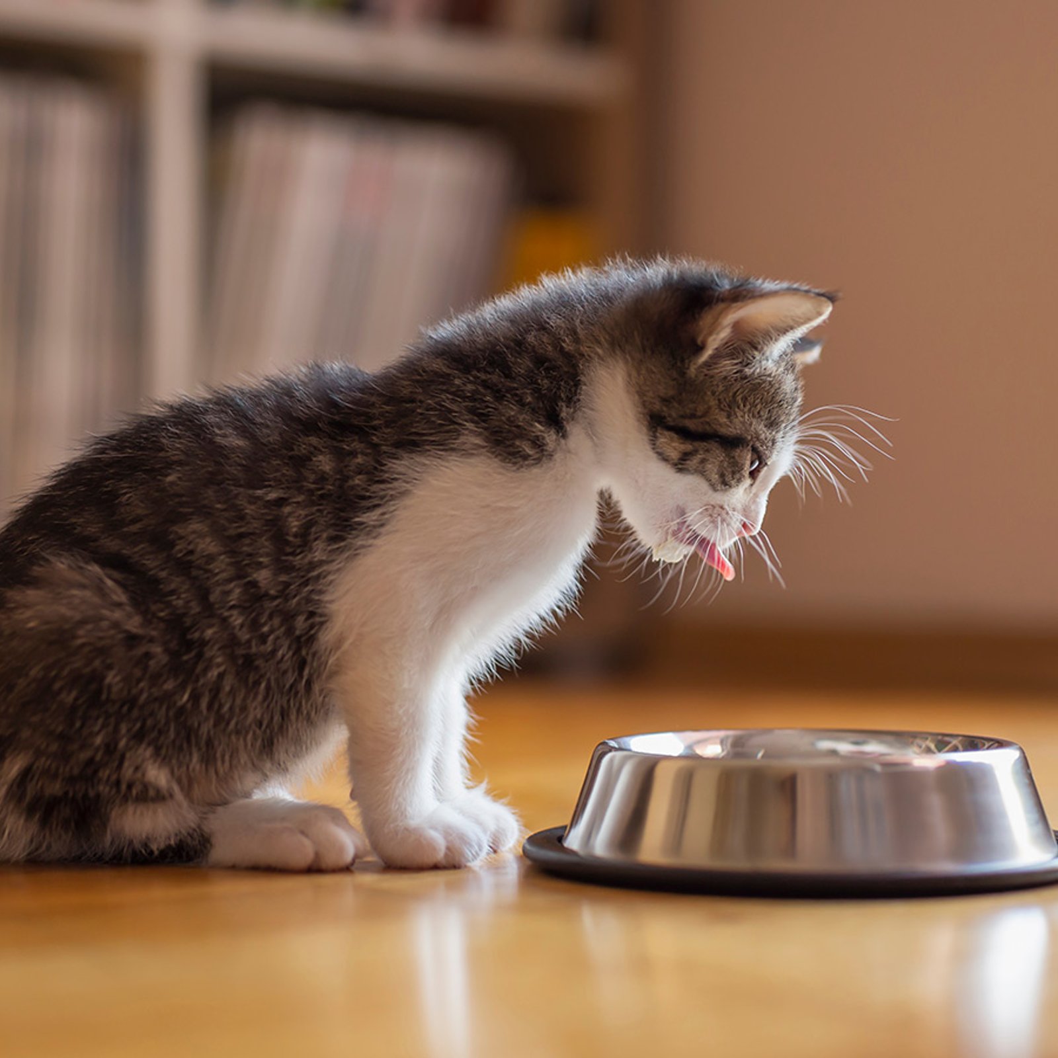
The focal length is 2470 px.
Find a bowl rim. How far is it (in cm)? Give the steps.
Position in the image: (818, 759)
Edges: (596, 746), (1024, 752)
Span in the image = sqrt((1024 - 596)**2 + (752 - 746)**2) = 428 px
Physical span ~ 13.0 cm
Depth = focal length * physical span / span in the image = 2470 * 13.0 / 428 = 75.0 cm
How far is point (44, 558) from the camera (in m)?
0.805
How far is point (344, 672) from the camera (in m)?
0.799
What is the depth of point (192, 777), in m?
0.804
